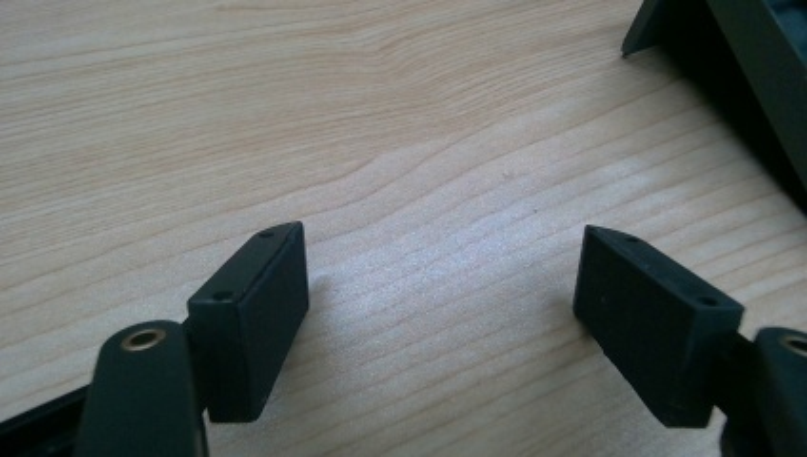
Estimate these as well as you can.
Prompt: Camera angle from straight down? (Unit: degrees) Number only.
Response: 28

